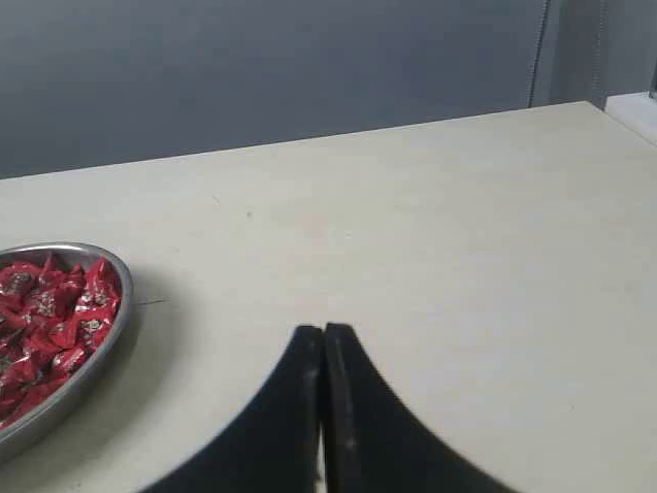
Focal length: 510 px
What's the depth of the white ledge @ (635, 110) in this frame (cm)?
Approx. 61.0 centimeters

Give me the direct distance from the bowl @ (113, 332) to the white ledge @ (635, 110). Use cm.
Approx. 61.7 centimeters

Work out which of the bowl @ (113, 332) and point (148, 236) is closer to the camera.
The bowl @ (113, 332)

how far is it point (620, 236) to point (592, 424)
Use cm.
Approx. 20.0 centimeters

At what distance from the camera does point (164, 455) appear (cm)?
Approx. 31.1 centimeters

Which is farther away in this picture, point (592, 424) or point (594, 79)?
Point (594, 79)

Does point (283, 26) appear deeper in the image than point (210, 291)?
Yes

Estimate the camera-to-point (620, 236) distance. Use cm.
Approx. 43.5 centimeters

